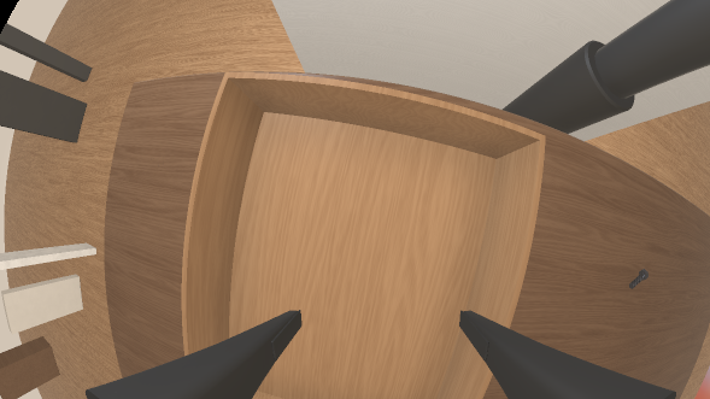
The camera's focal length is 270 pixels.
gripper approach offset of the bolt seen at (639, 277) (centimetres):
6.3
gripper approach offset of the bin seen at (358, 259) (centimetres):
5.7
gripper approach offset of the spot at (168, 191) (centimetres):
5.3
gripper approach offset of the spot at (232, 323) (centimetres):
5.3
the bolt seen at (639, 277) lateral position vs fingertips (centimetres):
30.2 to the right
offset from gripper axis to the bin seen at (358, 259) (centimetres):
1.7 to the left, 2.5 up
